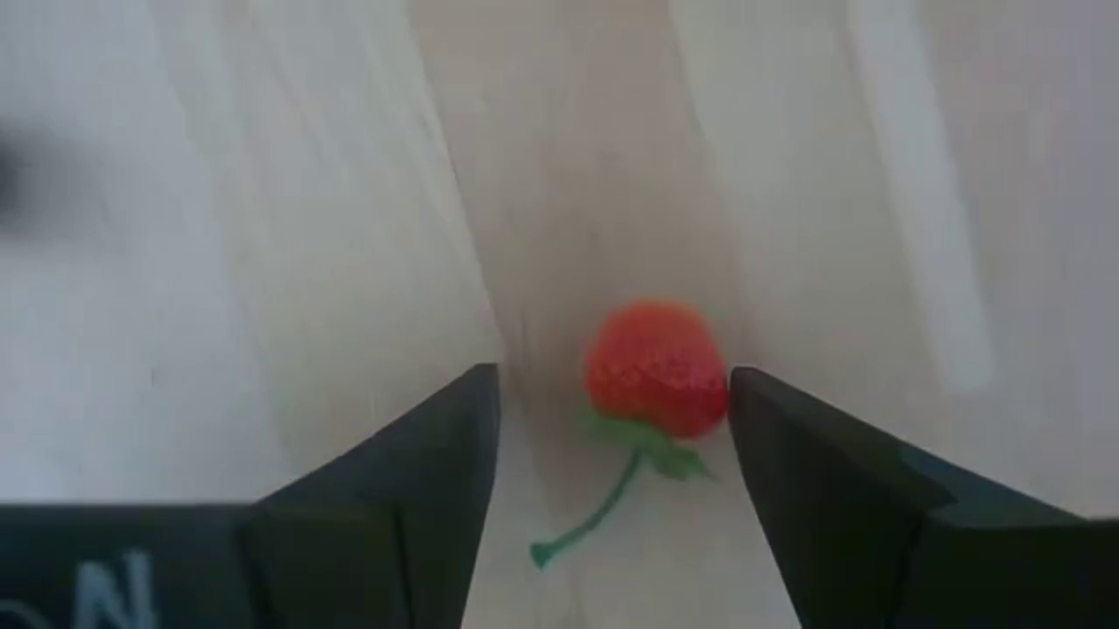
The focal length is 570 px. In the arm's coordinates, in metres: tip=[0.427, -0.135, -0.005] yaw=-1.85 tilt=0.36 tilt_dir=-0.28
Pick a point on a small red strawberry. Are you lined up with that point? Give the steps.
Small red strawberry: pixel (656, 369)
Going straight down, the gripper lands at: (612, 411)
Gap right in the image ≈ 0.008 m
Gap up in the image ≈ 0.009 m
Image right, in the arm's axes = (cos(yaw), sin(yaw)) = (cos(-1.85), sin(-1.85)) = (-0.276, -0.961)
Image up, in the arm's axes = (-sin(yaw), cos(yaw)) = (0.961, -0.276)
Move = gap right * image right + gap up * image up = 0.008 * (-0.276, -0.961) + 0.009 * (0.961, -0.276) = (0.006, -0.010) m
Goal = tip + move = (0.427, -0.135) + (0.006, -0.010) = (0.433, -0.145) m
Length of the move = sqrt(0.006^2 + (-0.010)^2) = 0.012 m
Lined up (within 0.02 m)? 0.012 < 0.02, so yes
